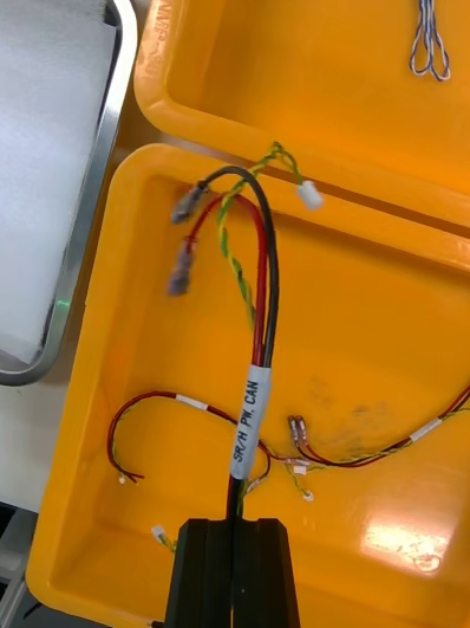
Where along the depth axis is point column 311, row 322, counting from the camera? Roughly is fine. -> around 31 centimeters
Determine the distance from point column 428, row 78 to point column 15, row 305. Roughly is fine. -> around 30 centimeters
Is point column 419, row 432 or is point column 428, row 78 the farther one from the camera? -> point column 419, row 432
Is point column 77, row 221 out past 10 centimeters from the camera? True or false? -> true
